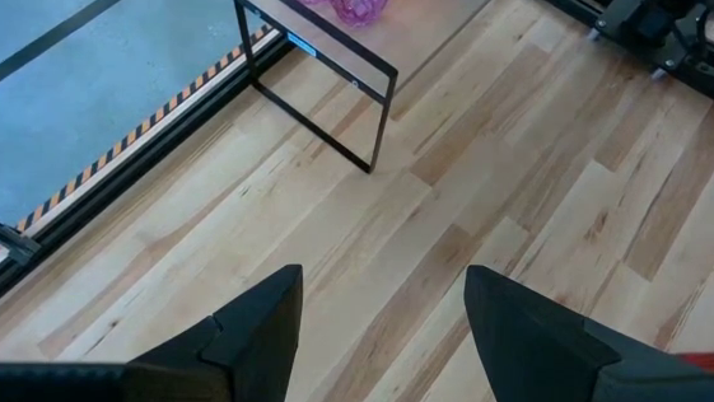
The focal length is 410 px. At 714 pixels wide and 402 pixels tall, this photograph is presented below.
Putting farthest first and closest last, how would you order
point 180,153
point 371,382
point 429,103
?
1. point 429,103
2. point 180,153
3. point 371,382

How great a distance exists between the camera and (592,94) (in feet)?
1.909

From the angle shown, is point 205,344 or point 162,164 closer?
point 205,344

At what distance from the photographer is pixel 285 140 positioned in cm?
52.5

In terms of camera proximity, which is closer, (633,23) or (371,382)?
(371,382)

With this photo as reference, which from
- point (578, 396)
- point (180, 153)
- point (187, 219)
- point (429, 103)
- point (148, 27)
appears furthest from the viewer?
point (148, 27)

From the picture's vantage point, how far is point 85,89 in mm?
1538

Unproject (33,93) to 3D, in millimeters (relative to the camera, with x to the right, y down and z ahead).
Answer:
(-1206, -401, 1519)

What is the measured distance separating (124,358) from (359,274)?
261mm

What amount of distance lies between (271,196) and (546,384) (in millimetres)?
447

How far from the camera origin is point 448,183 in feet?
1.689

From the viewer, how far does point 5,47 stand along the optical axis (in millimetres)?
1586

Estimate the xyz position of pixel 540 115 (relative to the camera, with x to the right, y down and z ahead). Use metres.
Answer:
(0.249, -0.117, 0.563)

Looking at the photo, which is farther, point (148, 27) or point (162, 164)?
point (148, 27)

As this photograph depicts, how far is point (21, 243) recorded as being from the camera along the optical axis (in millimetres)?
421

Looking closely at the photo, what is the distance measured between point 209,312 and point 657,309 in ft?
1.652

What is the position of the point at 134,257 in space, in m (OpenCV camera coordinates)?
(-0.250, 0.064, 0.456)

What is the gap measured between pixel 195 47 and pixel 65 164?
2.140 ft

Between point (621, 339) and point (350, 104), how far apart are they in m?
0.511

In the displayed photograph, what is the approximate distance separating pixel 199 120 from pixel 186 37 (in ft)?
4.472

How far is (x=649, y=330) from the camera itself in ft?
1.501

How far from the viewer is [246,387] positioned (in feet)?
0.208

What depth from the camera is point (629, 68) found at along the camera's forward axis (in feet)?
1.986
